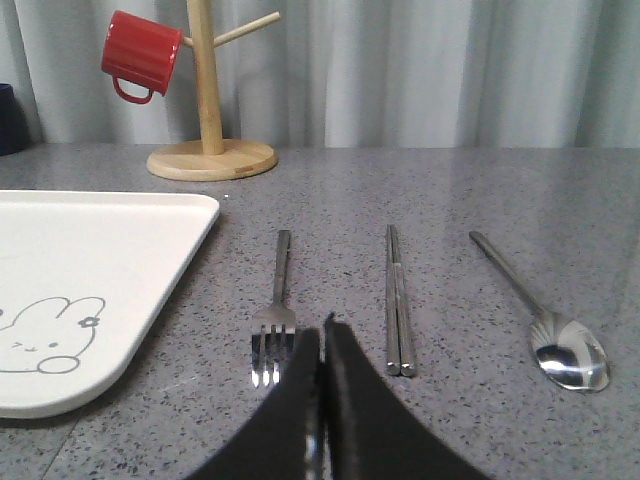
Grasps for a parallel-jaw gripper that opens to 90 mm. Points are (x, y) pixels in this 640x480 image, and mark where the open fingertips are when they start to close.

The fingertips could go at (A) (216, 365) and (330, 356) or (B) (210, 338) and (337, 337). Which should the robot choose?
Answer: B

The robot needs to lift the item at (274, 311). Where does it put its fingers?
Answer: [[232, 337], [316, 335]]

